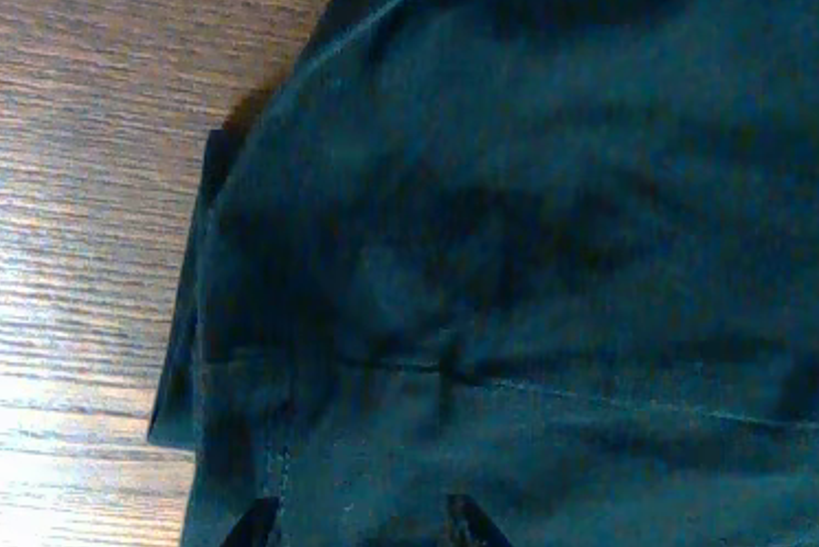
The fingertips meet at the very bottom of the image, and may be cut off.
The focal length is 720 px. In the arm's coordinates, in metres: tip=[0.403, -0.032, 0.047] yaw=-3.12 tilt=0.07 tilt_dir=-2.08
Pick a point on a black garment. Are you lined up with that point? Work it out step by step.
Black garment: pixel (629, 264)
Spot straight below the gripper: (357, 348)
Gap right in the image: about 0.053 m
Gap up in the image: about 0.017 m
Image right, in the arm's axes = (cos(yaw), sin(yaw)) = (cos(-3.12), sin(-3.12)) = (-1.000, -0.022)
Image up, in the arm's axes = (-sin(yaw), cos(yaw)) = (0.022, -1.000)
Move = gap right * image right + gap up * image up = 0.053 * (-1.000, -0.022) + 0.017 * (0.022, -1.000) = (-0.053, -0.018) m
Goal = tip + move = (0.403, -0.032) + (-0.053, -0.018) = (0.350, -0.050) m
Length of the move = sqrt((-0.053)^2 + (-0.018)^2) = 0.056 m
Lined up (within 0.02 m)? 0.056 >= 0.02, so no
